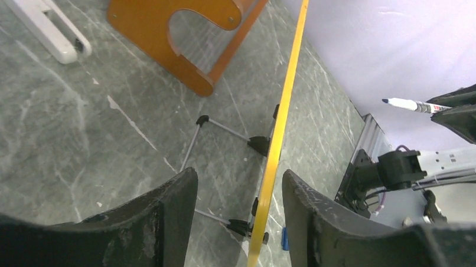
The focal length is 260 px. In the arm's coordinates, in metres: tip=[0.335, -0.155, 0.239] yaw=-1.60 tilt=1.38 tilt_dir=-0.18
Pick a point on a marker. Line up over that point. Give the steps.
Marker: pixel (418, 106)
Spot straight below the gripper: (135, 219)
Error right in the picture ≈ 0.170 m
Error up in the picture ≈ 0.089 m
Picture right, in the arm's axes = (cos(yaw), sin(yaw)) = (cos(-1.60), sin(-1.60)) = (-0.029, -1.000)
Picture up, in the arm's axes = (-sin(yaw), cos(yaw)) = (1.000, -0.029)
Move = error right * picture right + error up * picture up = 0.170 * (-0.029, -1.000) + 0.089 * (1.000, -0.029) = (0.084, -0.173) m
Goal = tip + move = (0.335, -0.155) + (0.084, -0.173) = (0.419, -0.328) m
Distance to move = sqrt(0.084^2 + (-0.173)^2) = 0.192 m
Lined up before the move (within 0.02 m)? 0.192 >= 0.02, so no
